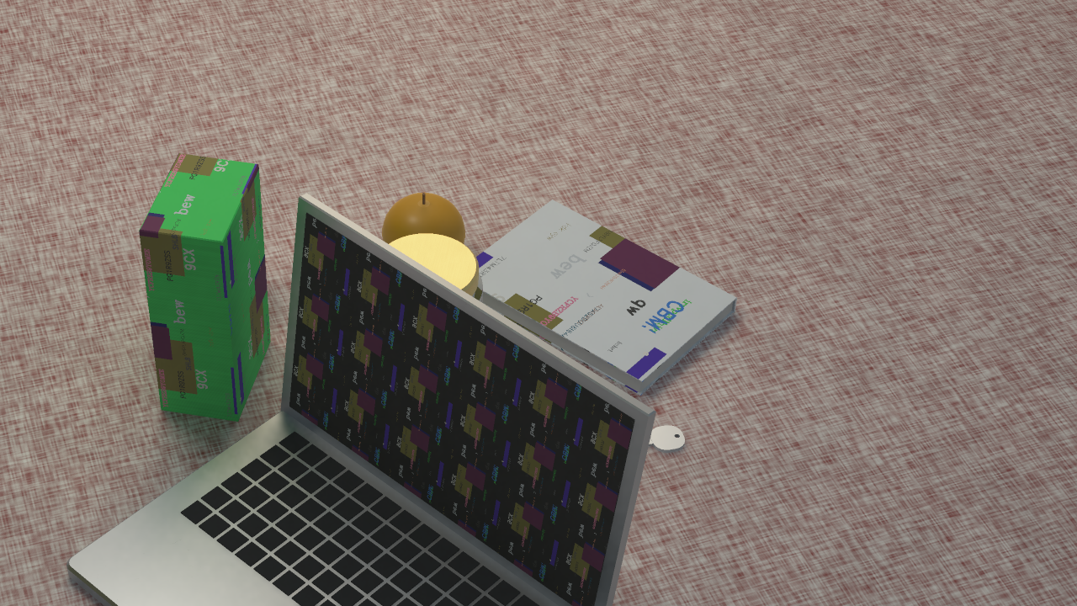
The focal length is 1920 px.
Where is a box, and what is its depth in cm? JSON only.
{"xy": [207, 285], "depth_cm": 136.6}
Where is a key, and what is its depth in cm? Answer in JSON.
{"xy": [667, 438], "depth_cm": 145.6}
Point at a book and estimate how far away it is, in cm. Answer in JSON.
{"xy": [600, 296], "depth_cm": 155.6}
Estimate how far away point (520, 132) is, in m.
1.743
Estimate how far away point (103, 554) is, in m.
1.337
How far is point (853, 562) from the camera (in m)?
1.376
